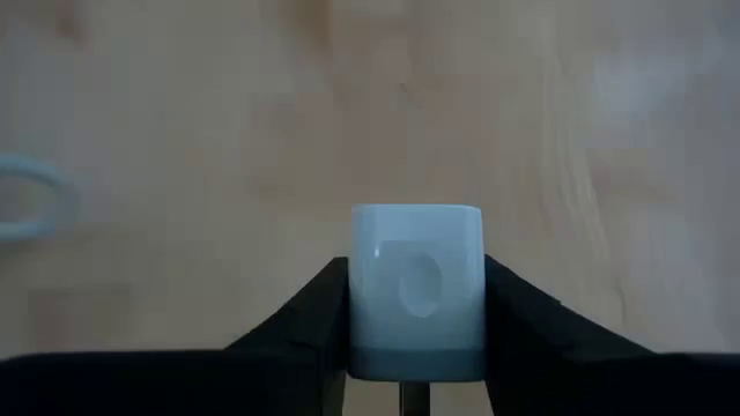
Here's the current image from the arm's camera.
> how far is the spot at pixel (411, 210) from the small white charger block at (416, 283) in real life
(Unit: mm)
roughly 17mm
> I need to know if the small white charger block at (416, 283) is closer than 50mm to the camera.
no
> Tell me how far it is between the spot at pixel (298, 142) and the spot at pixel (648, 331). (Unit: mm)
Around 189mm, point to point.
> What's the distance to the spot at pixel (648, 331) from the camera position in mm?
The camera is 170mm from the spot at pixel (648, 331).
> Give the depth of the spot at pixel (716, 179) relative to the camera. (Unit: mm)
Approximately 199mm.
